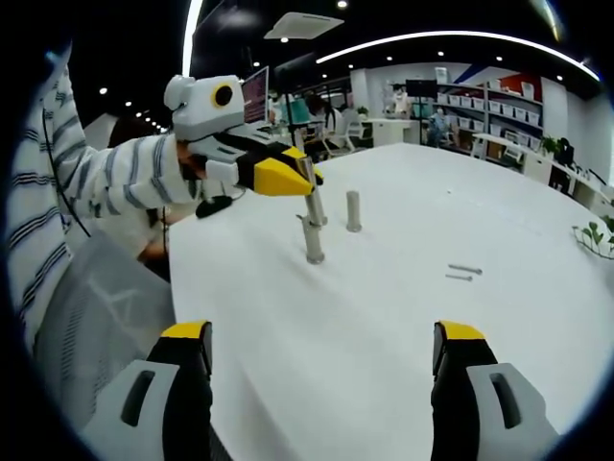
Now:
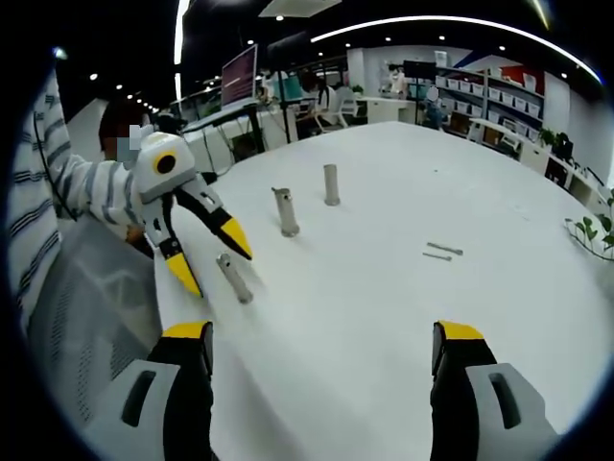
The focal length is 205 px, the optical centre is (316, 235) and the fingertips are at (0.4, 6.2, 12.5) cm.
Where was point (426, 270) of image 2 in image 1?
[448, 291]
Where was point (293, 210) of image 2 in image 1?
[318, 238]
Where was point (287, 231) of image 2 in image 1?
[312, 259]
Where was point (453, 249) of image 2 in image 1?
[473, 269]
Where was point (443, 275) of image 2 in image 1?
[464, 294]
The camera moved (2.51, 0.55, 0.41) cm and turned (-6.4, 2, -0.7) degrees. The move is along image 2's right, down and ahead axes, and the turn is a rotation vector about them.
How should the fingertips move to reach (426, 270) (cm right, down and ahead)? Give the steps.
Match in image 1: (448, 291)
Lens distortion: too large to triangulate
Depth by eye ≈ 20.9 cm
Right of the camera ≈ 12.6 cm
Down from the camera ≈ 4.0 cm
Offset = (right, down, depth) − fingertips = (12.6, 4.0, 20.9) − (0.4, 6.2, 12.5) = (12.2, -2.2, 8.4) cm
Is that point where the fingertips would close? no
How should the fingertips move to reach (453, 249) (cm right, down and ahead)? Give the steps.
Match in image 1: (473, 269)
Lens distortion: too large to triangulate
Depth by eye ≈ 22.7 cm
Right of the camera ≈ 18.1 cm
Down from the camera ≈ 1.8 cm
Offset = (right, down, depth) − fingertips = (18.1, 1.8, 22.7) − (0.4, 6.2, 12.5) = (17.7, -4.4, 10.2) cm
Is that point where the fingertips would close? no
